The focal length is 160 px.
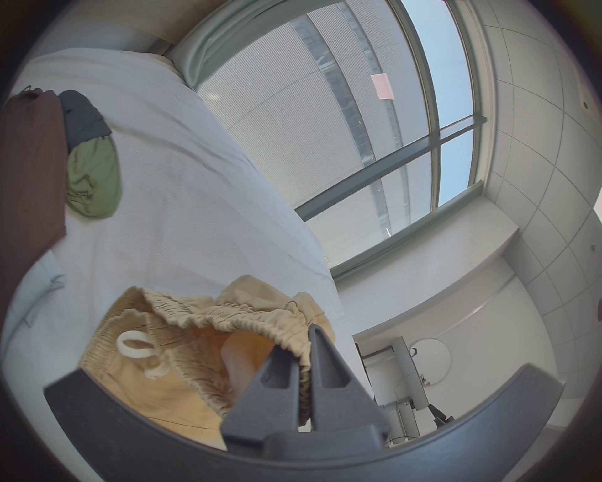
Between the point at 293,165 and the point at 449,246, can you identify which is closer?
the point at 293,165

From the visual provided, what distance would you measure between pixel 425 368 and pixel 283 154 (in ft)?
10.125

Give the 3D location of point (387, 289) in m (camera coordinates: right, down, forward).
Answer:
(1.047, 0.582, 1.787)

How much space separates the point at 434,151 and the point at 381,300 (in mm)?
1799

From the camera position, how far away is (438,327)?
1707 millimetres

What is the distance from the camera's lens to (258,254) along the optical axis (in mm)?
511

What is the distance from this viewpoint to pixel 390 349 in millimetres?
1792

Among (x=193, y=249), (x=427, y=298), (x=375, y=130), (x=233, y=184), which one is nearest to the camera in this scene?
(x=193, y=249)

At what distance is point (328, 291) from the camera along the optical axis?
3.385ft

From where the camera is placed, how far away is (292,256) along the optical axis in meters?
0.770

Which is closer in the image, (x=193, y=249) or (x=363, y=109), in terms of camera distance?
(x=193, y=249)

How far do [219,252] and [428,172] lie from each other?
84.81 inches

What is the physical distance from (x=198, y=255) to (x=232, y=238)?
0.137 m

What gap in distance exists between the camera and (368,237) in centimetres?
195.0

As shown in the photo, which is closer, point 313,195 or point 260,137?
point 260,137

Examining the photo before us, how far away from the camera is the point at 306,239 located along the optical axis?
121.7cm

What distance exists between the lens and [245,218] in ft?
1.790

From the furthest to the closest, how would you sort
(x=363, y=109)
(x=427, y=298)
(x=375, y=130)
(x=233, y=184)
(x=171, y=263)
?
(x=427, y=298) → (x=375, y=130) → (x=363, y=109) → (x=233, y=184) → (x=171, y=263)

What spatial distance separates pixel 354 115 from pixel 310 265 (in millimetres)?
1184

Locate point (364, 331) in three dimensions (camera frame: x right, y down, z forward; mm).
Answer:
(774, 1097, 1742)

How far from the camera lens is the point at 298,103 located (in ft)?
3.005

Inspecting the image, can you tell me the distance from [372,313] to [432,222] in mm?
1401

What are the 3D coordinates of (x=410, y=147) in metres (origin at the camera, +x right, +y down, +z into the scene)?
(1.055, -0.900, 1.247)
